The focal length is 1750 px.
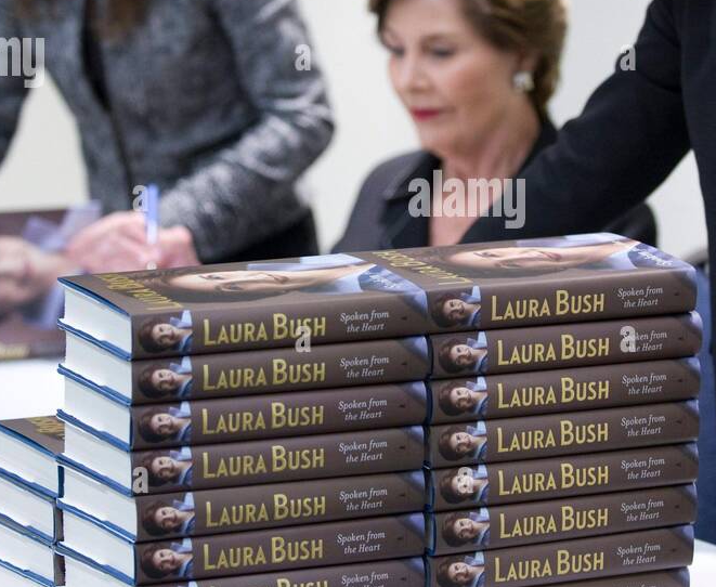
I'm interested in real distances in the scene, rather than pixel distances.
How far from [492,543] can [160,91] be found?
76.6 inches

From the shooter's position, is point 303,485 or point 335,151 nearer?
point 303,485

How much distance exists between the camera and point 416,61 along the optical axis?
2846 mm

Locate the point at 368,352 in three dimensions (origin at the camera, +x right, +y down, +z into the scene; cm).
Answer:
(1, 5, 145)

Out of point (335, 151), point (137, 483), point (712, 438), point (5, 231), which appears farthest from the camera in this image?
point (335, 151)

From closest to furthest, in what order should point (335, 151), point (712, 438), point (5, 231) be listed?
point (712, 438)
point (5, 231)
point (335, 151)

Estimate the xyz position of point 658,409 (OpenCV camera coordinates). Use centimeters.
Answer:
(27, 10, 156)

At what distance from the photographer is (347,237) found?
10.0ft

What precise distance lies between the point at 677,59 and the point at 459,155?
89 cm

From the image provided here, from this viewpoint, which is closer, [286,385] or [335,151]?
[286,385]

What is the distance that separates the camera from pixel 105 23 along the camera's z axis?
327 cm

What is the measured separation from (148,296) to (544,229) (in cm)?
78

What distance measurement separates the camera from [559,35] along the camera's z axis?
2.90 m

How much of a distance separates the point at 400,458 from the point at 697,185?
2373mm

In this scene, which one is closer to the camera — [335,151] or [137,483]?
[137,483]

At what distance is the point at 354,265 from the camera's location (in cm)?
157

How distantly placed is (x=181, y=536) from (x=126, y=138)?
2.07m

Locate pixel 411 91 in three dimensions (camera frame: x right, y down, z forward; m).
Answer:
(0.09, -0.33, 2.86)

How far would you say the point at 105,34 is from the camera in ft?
10.7

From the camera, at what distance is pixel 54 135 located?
5.91m

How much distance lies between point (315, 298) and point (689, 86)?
27.0 inches

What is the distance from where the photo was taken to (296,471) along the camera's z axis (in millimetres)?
1453

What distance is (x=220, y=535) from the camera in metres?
1.44
